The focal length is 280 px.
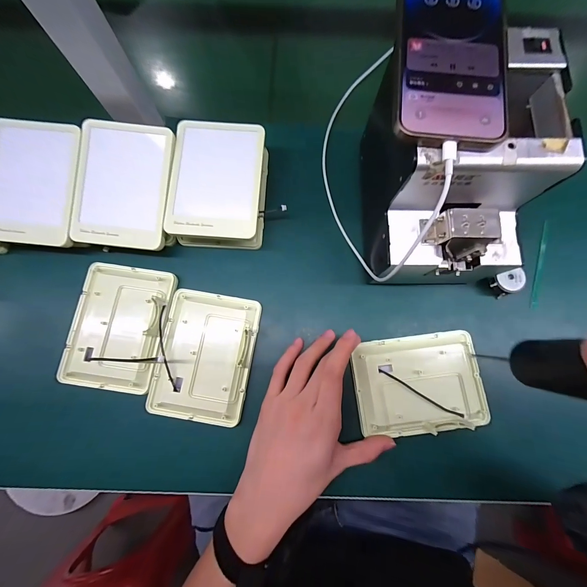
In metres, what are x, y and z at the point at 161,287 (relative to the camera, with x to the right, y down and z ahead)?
(-0.147, -0.006, 0.311)

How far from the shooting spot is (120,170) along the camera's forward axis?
0.357m

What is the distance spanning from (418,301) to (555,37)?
244 millimetres

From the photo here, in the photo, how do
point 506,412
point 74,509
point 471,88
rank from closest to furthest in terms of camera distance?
point 471,88, point 506,412, point 74,509

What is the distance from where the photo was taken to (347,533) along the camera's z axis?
1.182 feet

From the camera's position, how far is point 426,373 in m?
0.296

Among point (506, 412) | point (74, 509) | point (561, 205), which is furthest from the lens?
point (74, 509)

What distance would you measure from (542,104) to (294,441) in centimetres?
35.1

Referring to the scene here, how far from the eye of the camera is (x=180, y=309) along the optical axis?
0.308 m

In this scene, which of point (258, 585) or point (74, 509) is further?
point (74, 509)

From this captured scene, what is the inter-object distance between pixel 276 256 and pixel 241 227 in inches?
2.45

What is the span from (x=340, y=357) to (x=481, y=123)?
20.8 centimetres

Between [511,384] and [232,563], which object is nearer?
[232,563]

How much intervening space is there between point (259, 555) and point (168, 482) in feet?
1.944

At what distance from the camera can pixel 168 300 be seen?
0.311 meters

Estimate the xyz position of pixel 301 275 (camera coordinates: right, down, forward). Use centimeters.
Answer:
(1.0, -2.2, 34.4)

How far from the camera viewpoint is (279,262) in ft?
1.127

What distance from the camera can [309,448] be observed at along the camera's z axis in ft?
0.791

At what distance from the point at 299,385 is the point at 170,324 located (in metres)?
0.155

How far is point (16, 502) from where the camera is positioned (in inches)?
29.19

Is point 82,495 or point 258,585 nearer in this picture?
point 258,585

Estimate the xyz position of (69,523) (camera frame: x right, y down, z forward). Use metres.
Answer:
(-0.707, 0.726, 0.882)

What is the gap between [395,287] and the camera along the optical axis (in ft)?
1.098
